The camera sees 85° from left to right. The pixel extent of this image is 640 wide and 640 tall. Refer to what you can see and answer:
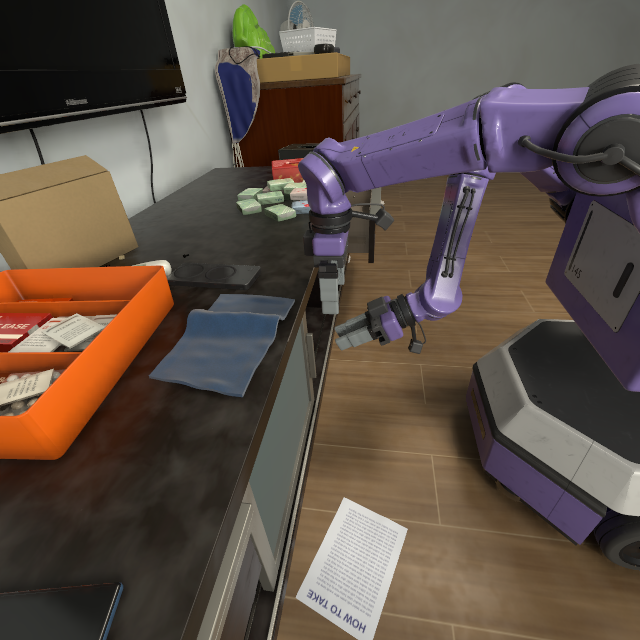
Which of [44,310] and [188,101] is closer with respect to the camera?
[44,310]

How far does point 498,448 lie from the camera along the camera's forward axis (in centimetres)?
70.9

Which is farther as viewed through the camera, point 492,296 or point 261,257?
point 492,296

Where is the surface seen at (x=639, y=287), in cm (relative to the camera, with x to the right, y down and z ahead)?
(45.4, -4.6, 49.5)

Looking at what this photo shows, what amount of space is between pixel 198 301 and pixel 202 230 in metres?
0.371

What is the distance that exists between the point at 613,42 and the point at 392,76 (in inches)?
61.41

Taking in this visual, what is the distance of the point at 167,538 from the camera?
0.988 feet

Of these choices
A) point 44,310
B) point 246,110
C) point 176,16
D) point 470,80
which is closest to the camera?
point 44,310

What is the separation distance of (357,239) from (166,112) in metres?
0.818

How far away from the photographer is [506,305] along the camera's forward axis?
137.4cm

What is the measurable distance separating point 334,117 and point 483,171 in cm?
120.0

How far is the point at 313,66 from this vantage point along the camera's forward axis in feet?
4.871

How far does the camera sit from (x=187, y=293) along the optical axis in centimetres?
65.0

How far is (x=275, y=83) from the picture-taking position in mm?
1539

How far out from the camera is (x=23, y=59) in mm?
619

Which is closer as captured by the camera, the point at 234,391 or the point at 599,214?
the point at 234,391

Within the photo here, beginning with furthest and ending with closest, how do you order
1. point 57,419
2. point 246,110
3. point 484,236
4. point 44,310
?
point 484,236
point 246,110
point 44,310
point 57,419

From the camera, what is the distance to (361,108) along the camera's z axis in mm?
2979

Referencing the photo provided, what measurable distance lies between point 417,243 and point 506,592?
1577mm

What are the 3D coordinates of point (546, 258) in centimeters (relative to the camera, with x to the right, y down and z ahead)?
(108.7, -29.5, 167.4)

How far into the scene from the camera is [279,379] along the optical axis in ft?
1.564

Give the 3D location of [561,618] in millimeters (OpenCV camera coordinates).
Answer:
(416, 514, 600)

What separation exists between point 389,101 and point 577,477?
313.3 centimetres
